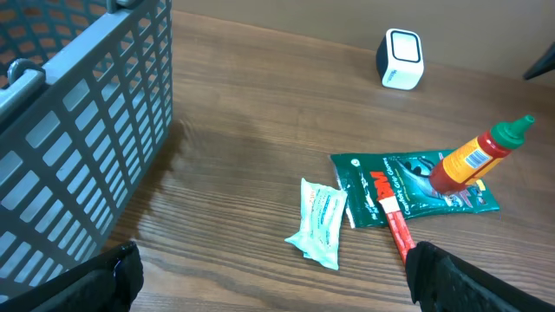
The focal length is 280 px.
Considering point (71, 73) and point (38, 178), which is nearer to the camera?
point (71, 73)

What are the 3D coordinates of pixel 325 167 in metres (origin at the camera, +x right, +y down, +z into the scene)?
(0.083, 0.019, 0.504)

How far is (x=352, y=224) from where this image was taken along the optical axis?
0.438m

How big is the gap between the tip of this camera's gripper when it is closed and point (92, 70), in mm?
207

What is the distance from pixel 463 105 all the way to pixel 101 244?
790 millimetres

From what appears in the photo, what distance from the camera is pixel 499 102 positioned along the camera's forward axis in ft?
2.364

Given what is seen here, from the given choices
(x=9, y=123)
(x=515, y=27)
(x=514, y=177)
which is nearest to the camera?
(x=9, y=123)

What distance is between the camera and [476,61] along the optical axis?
768 millimetres

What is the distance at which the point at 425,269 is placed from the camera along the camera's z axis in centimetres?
9.0

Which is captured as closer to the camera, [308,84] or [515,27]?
[308,84]

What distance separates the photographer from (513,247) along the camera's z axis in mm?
474

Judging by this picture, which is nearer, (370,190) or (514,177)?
(370,190)

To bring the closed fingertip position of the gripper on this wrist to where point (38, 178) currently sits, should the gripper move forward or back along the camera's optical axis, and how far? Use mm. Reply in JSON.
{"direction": "forward", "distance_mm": 106}

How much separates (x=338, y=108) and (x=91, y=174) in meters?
0.469

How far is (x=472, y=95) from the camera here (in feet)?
2.353

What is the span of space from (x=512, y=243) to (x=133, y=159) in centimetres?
61.6

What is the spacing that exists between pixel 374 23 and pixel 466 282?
2.496 ft

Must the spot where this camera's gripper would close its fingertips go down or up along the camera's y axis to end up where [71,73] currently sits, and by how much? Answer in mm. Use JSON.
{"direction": "up", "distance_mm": 87}

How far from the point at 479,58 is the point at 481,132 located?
25.7cm

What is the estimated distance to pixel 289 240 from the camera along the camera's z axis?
385 mm

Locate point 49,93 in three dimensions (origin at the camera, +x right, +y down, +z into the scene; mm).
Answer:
(-137, -38, 166)

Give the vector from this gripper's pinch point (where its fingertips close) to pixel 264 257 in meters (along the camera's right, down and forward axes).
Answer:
(-0.020, 0.108, 0.299)

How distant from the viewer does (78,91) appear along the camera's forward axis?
21.2cm

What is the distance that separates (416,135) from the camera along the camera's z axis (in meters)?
0.594

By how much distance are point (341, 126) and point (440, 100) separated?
0.301 meters

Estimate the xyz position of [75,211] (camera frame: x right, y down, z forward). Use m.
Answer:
(-0.188, 0.051, 0.256)

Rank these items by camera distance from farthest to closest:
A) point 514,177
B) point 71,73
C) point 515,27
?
point 515,27 > point 514,177 > point 71,73
